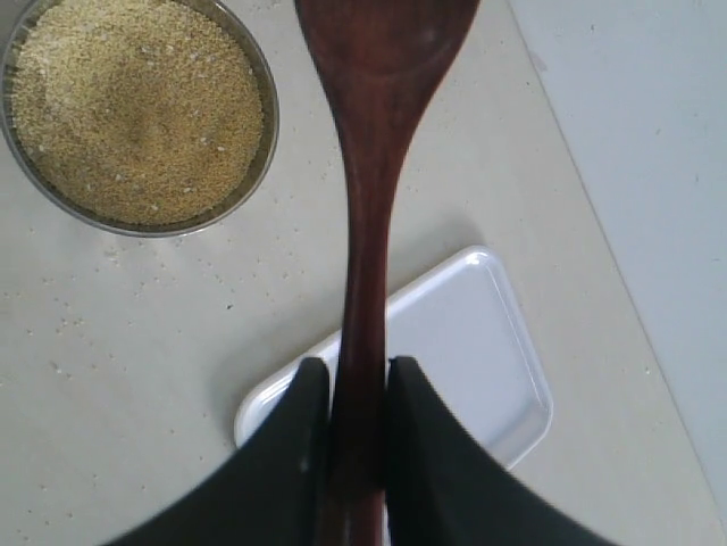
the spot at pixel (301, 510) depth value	0.07 m
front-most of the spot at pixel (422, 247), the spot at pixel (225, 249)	the spot at pixel (225, 249)
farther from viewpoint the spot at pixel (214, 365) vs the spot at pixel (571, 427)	the spot at pixel (571, 427)
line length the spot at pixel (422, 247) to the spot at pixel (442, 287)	0.04 m
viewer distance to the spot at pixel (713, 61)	0.39 m
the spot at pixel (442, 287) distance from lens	0.47 m
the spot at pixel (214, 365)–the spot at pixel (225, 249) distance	0.08 m
